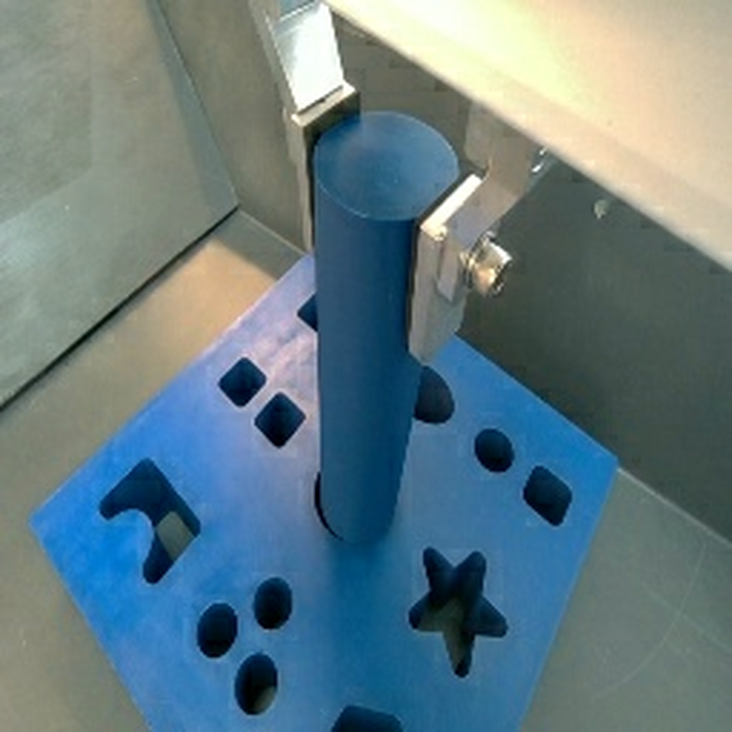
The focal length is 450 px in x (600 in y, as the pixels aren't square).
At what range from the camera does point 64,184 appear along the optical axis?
35.5cm

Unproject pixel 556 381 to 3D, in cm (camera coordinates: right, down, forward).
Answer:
(14.3, 0.9, 32.0)

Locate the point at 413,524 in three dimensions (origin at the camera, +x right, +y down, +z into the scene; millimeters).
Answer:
(29, 62, 233)

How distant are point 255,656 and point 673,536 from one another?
0.874 ft

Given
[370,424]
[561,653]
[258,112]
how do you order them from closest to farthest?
[370,424] → [561,653] → [258,112]

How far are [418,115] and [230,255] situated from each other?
0.20 metres

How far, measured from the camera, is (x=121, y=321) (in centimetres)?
36.6

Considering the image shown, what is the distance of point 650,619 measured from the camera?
0.859ft

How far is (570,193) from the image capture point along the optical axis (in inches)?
10.83

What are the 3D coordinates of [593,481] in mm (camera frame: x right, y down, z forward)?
(132, 49, 249)

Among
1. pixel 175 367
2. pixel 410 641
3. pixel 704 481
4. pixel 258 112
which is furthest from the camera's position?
pixel 258 112

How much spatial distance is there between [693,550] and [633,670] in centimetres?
8.0

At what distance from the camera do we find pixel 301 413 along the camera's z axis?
0.27m

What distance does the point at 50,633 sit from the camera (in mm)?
249

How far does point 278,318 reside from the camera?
303 mm

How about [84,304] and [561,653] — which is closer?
[561,653]

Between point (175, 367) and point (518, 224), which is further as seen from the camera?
point (175, 367)

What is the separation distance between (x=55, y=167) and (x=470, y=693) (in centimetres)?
40.2

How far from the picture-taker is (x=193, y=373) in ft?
0.91

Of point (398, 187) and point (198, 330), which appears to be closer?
point (398, 187)

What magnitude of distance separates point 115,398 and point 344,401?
24.6cm

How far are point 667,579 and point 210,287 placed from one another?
373mm

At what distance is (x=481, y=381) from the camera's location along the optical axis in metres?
0.28
